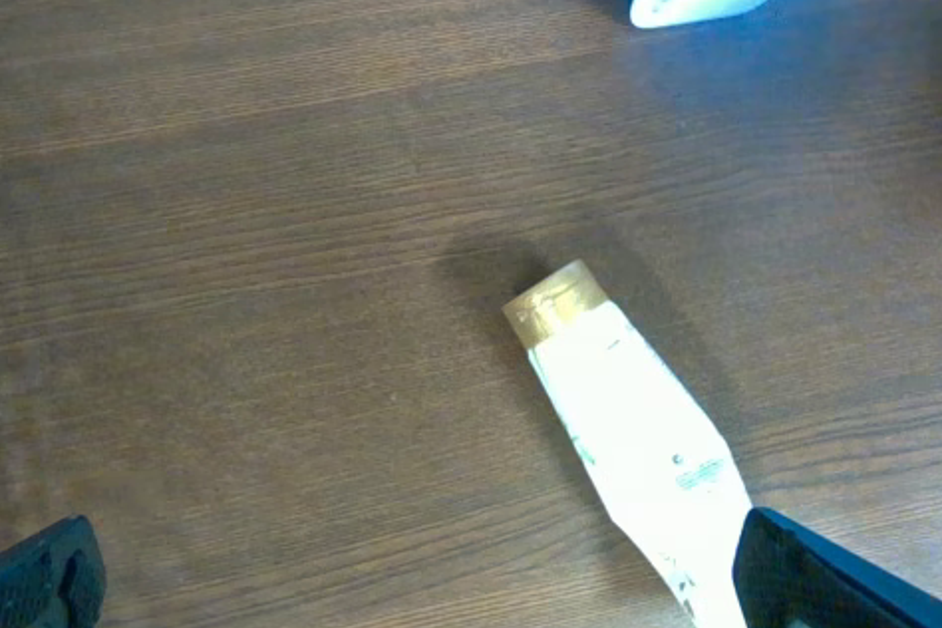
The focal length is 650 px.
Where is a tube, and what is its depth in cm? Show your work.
Location: (648, 442)
Edge pixels: (604, 508), (716, 429)
Size in the image = sqrt((716 - 604)^2 + (508 - 429)^2) = 137 px
Physical size ≈ 6.7 cm
Distance from the camera = focal length * physical size / size in the image = 650 * 6.7 / 137 = 31.8 cm
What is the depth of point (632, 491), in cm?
31.1
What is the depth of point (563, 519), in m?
0.338
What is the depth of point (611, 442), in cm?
31.0
